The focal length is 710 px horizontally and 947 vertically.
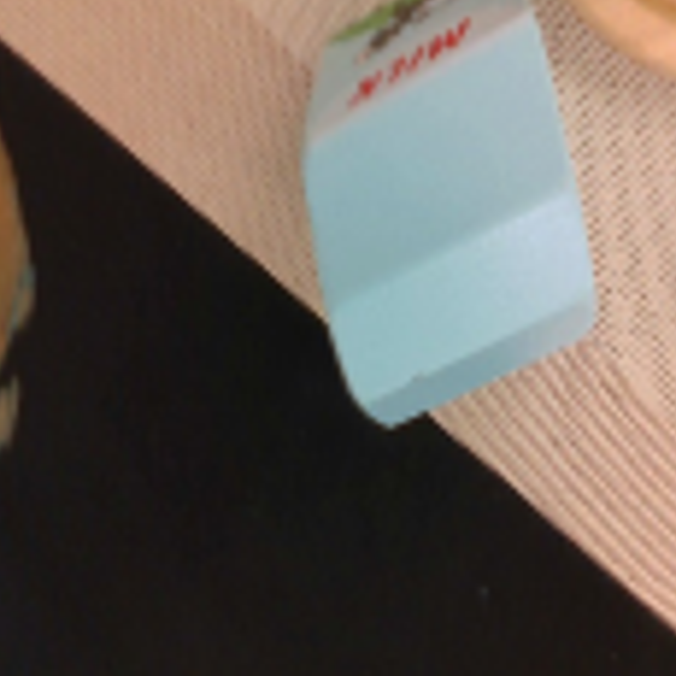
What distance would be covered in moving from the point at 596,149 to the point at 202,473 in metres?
0.136

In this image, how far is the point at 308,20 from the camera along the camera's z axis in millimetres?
180

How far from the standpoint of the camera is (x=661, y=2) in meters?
0.168

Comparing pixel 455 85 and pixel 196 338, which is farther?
pixel 196 338

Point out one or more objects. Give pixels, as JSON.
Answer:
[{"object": "rounded-top block", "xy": [443, 214]}]

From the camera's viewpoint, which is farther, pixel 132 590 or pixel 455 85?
pixel 132 590

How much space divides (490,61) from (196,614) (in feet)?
0.562

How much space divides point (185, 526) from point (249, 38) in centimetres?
11.7

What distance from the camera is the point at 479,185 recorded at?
135 millimetres

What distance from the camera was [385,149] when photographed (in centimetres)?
13.9

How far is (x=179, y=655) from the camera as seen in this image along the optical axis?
24.8cm

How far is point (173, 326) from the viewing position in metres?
0.207

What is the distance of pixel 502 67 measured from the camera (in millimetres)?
135

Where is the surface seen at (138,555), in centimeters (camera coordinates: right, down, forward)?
(-6.4, 5.3, 23.4)

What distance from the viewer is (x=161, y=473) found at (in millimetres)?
224

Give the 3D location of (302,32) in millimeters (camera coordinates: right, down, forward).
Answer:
(-9, -58, 181)

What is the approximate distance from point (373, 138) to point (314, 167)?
0.013 metres
